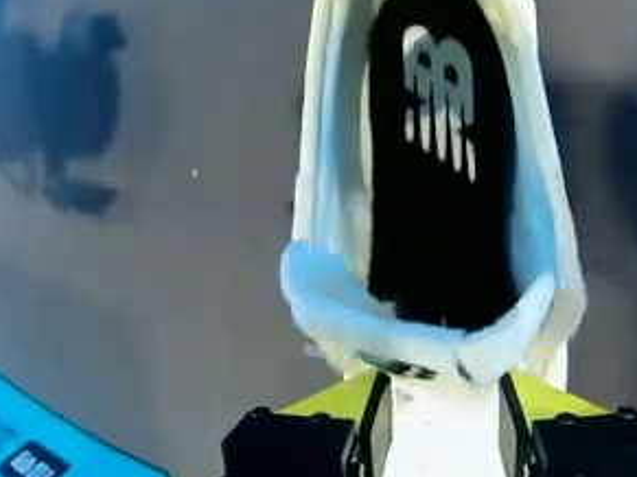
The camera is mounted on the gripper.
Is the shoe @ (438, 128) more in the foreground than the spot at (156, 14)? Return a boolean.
True
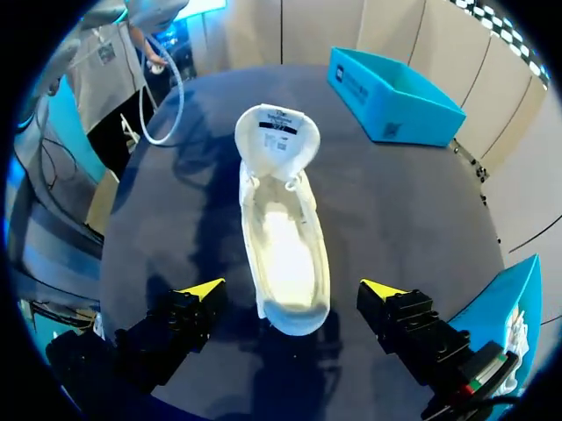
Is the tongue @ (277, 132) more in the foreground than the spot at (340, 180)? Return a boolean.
True
